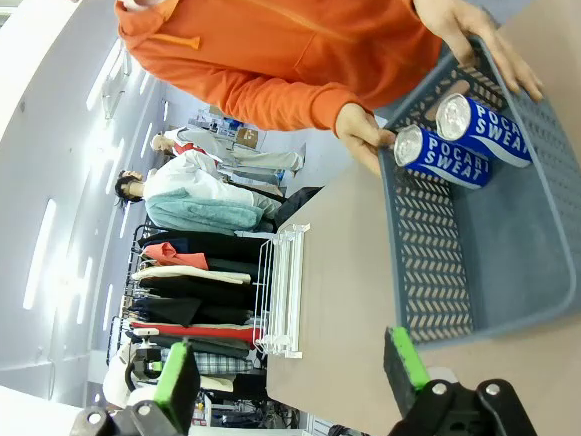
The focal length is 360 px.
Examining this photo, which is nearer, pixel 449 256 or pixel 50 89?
pixel 449 256

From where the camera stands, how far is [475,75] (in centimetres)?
37.4

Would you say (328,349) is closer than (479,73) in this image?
No

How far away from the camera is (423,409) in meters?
0.092

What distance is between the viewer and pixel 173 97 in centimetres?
551.8

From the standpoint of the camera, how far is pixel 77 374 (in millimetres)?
3622

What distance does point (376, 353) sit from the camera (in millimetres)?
620

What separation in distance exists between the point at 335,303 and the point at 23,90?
3030 mm

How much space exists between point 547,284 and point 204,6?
63.7cm

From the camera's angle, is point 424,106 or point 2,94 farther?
point 2,94

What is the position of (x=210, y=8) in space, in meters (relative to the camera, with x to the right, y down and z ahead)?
(-0.135, -0.350, 0.526)

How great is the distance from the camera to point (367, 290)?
698mm

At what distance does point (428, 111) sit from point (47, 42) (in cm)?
340.0

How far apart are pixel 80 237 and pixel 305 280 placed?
3717 mm

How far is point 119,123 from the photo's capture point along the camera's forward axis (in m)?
4.453

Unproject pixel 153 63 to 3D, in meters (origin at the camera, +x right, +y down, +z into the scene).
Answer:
(-0.263, -0.294, 0.615)

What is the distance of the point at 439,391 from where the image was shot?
0.099 m

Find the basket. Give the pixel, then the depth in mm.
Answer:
[538,231], 349 mm
